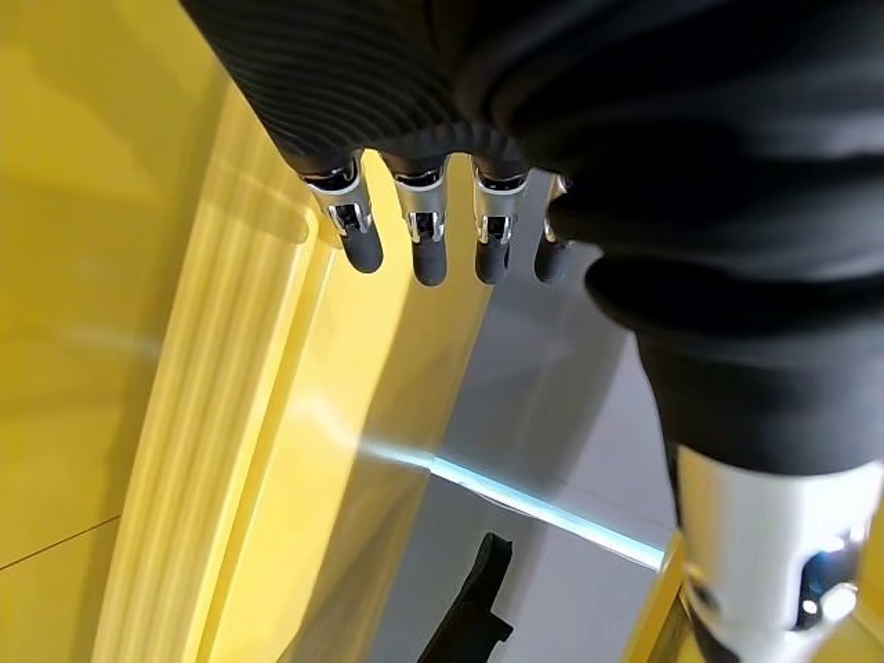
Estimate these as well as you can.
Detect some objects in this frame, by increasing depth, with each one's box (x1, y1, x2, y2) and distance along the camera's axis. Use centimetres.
1. black plastic part: [341, 224, 383, 273], 14.9 cm
2. black plastic part: [535, 233, 569, 283], 16.2 cm
3. black plastic part: [475, 236, 510, 285], 16.7 cm
4. black plastic part: [412, 236, 448, 286], 17.0 cm

